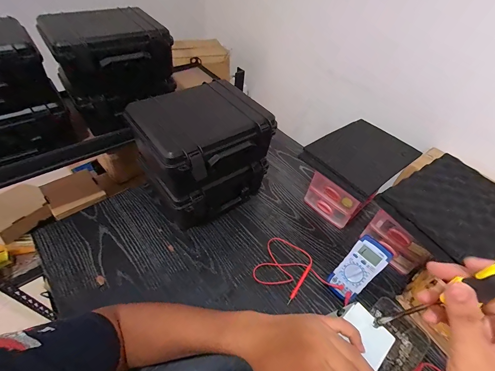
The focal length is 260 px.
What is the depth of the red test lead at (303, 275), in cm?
57.5
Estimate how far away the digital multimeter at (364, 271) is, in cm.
54.0
